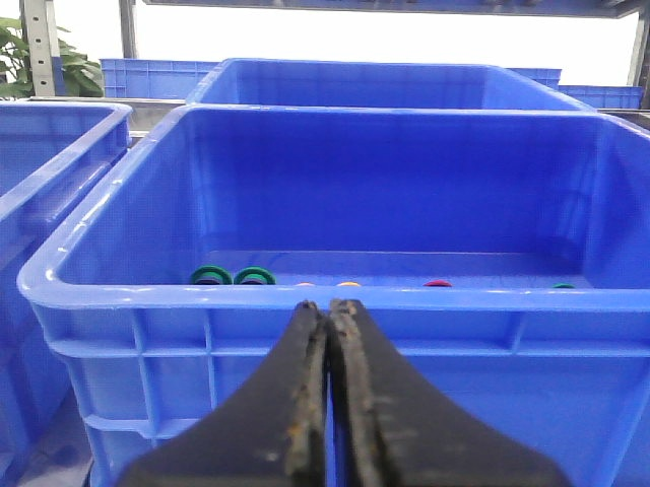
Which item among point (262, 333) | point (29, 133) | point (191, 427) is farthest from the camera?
point (29, 133)

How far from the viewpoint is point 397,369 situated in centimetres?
8.5

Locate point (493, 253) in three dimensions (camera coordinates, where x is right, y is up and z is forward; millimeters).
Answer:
(186, -36, 557)

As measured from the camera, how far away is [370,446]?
68 mm

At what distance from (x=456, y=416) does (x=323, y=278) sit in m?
0.43

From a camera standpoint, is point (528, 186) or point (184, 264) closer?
point (184, 264)

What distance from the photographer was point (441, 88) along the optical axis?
0.80m

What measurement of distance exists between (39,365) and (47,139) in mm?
258

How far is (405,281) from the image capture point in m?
0.51

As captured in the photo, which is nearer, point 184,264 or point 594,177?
point 184,264

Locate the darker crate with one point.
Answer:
(153,296)

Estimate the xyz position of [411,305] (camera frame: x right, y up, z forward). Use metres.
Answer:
(0.035, -0.035, 0.206)

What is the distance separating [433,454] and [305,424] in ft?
0.06

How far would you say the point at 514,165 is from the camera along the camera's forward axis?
512 millimetres

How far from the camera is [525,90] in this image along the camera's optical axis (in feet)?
2.16

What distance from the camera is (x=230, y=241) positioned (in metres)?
0.54

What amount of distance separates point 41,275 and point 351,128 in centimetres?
33.2

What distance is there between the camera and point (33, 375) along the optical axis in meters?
0.30
